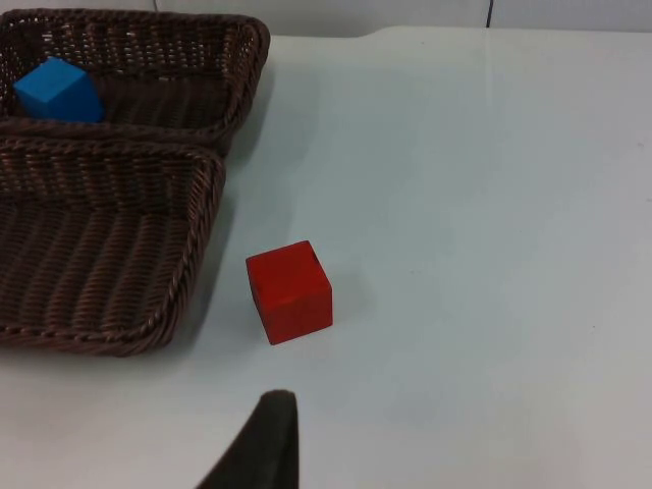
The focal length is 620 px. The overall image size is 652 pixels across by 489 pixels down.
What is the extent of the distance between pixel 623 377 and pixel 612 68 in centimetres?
38.1

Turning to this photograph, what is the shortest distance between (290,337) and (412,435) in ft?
0.37

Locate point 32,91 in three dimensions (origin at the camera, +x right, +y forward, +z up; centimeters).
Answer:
(-26.1, 55.9, 15.3)

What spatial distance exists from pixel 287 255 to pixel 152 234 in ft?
0.45

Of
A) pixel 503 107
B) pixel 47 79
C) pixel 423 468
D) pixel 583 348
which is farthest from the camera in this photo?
pixel 503 107

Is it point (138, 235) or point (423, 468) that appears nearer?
point (423, 468)

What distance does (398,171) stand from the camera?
573mm

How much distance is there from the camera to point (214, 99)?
62.9 cm

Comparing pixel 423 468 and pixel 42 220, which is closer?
pixel 423 468

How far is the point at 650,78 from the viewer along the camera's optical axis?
649 millimetres

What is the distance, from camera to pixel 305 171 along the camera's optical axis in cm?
57.8

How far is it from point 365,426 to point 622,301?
0.721 ft

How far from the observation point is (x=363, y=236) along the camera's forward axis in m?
0.52

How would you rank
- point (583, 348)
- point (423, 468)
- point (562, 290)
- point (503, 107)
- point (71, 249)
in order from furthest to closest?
point (503, 107)
point (71, 249)
point (562, 290)
point (583, 348)
point (423, 468)

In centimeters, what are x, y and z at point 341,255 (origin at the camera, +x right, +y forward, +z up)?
(1.4, 51.1, 0.6)

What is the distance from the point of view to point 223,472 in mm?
84

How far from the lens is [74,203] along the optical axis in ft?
1.77

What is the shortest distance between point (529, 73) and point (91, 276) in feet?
1.59

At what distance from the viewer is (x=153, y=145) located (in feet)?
1.67

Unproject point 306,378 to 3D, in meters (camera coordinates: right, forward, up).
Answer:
(-0.013, 0.439, -0.082)

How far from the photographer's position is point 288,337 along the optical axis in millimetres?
456

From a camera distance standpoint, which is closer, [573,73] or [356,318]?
[356,318]

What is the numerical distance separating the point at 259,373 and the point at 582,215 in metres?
0.30
